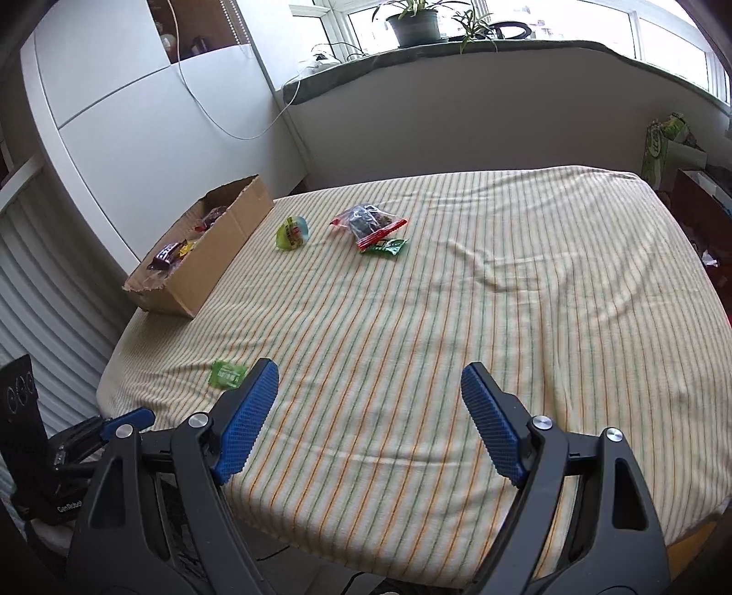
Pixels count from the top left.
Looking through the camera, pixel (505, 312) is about 191 mm away.
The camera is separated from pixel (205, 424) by 69 mm.
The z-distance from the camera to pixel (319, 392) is 192 mm.
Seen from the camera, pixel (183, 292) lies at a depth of 288 mm.
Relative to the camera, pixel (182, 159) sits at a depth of 474 mm.
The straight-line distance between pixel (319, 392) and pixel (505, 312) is 148 mm.
